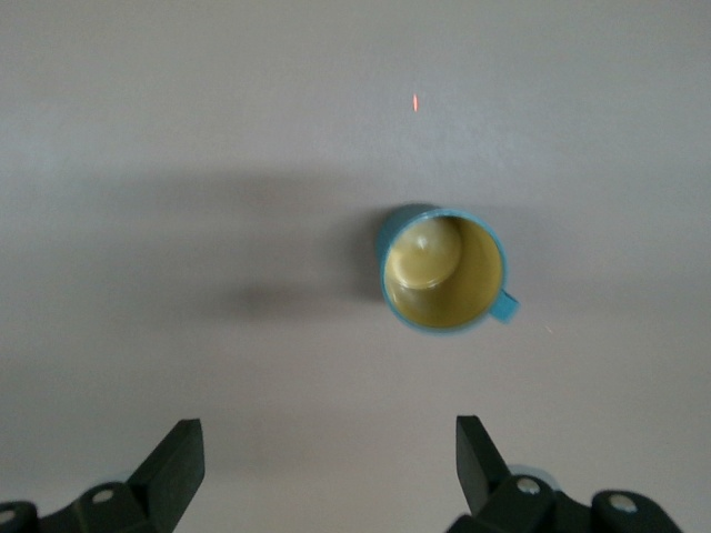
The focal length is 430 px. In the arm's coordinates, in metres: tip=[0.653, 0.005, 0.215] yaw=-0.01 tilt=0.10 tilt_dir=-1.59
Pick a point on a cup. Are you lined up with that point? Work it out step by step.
Cup: pixel (440, 255)
Going straight down, the gripper lands at: (343, 284)
Gap right in the image ≈ 0.083 m
Gap up in the image ≈ 0.025 m
Image right, in the arm's axes = (cos(yaw), sin(yaw)) = (cos(-0.01), sin(-0.01)) = (1.000, -0.010)
Image up, in the arm's axes = (-sin(yaw), cos(yaw)) = (0.010, 1.000)
Move = gap right * image right + gap up * image up = 0.083 * (1.000, -0.010) + 0.025 * (0.010, 1.000) = (0.083, 0.024) m
Goal = tip + move = (0.653, 0.005) + (0.083, 0.024) = (0.736, 0.029) m
Distance to move = sqrt(0.083^2 + 0.024^2) = 0.086 m
Lined up (within 0.02 m)? 0.086 >= 0.02, so no
